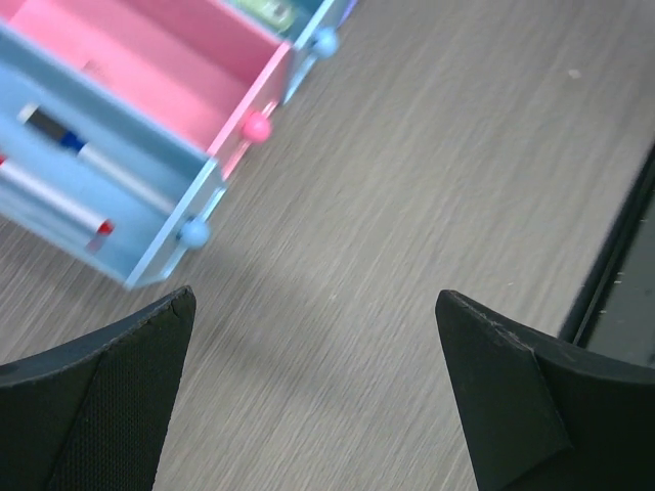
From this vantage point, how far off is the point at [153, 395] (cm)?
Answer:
Its depth is about 11.1 cm.
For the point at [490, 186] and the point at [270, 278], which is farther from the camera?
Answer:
My answer is the point at [490, 186].
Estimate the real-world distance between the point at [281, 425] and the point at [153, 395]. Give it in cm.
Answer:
approx 17.8 cm
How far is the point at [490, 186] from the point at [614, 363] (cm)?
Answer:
Close to 25.6 cm.
